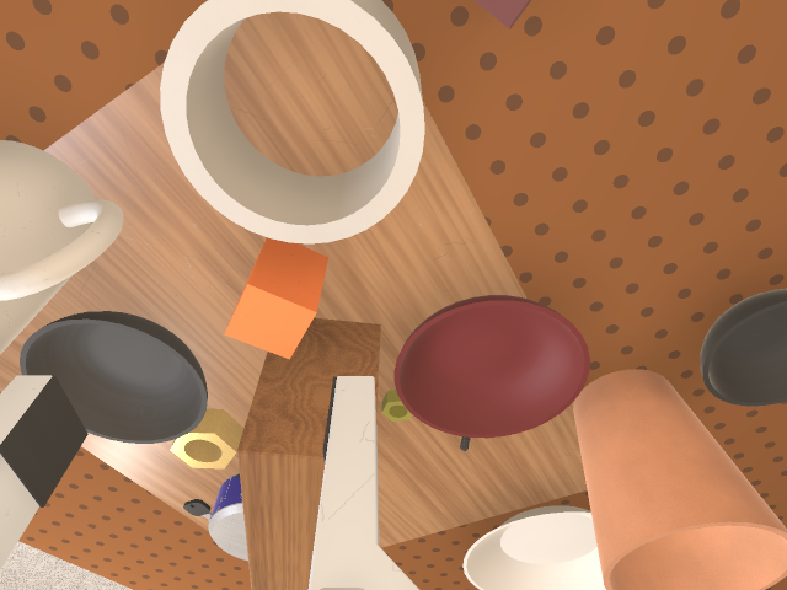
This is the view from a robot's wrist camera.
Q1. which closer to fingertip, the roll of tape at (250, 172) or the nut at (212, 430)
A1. The roll of tape.

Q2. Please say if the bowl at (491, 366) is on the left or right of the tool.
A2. Right.

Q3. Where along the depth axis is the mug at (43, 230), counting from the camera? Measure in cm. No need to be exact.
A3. 22 cm.

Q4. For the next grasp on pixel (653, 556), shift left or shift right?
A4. Right.

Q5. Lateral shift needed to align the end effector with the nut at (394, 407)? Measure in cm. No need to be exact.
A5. 4 cm to the right.

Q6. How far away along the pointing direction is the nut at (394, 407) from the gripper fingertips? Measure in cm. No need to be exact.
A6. 15 cm.

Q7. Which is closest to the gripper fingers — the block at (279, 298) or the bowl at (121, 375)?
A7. The block.

